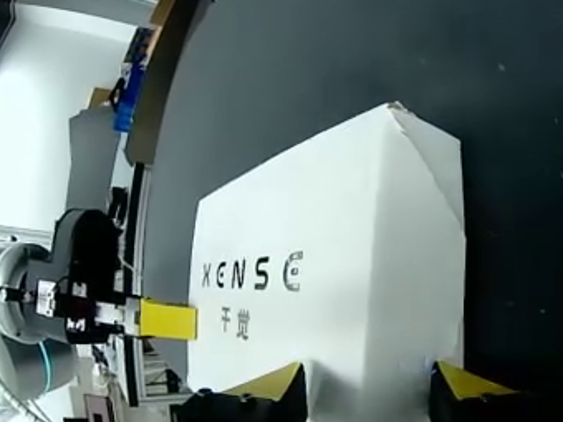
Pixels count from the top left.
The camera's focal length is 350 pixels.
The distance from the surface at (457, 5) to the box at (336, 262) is 5.5 inches.
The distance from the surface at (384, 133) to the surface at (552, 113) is 2.4 inches.
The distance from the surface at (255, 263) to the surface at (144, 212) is 51.5 inches.
